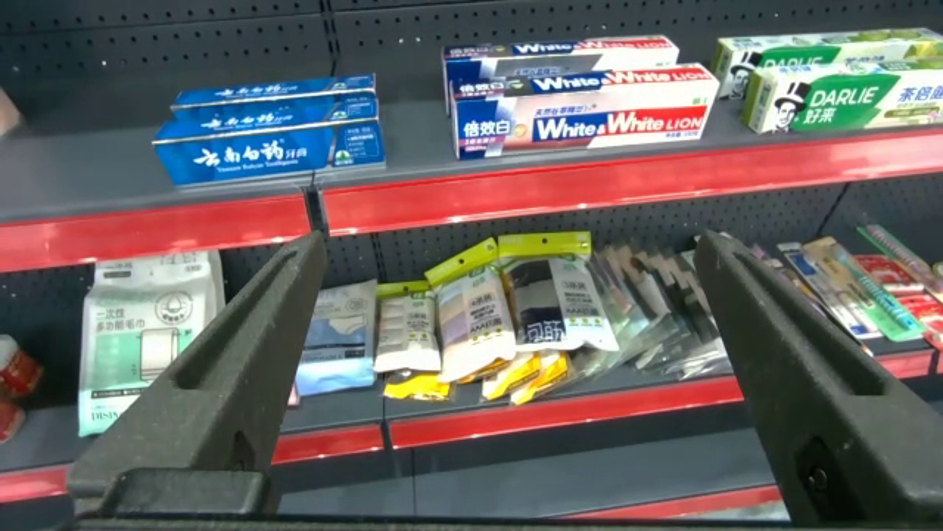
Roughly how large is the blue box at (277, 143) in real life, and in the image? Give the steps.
True span ~ 17.8 cm
Opposite edges: (159, 156), (380, 132)
Span in pixels = sqrt((380 - 159)**2 + (156 - 132)**2) = 222 px
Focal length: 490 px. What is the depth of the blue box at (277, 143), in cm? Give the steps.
Depth = focal length * true span / span in pixels = 490 * 17.8 / 222 = 39.3 cm
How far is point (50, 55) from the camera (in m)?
0.568
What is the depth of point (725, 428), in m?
1.002
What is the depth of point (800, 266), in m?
0.858
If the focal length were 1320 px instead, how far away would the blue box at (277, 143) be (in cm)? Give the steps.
Depth = focal length * true span / span in pixels = 1320 * 17.8 / 222 = 105.8 cm
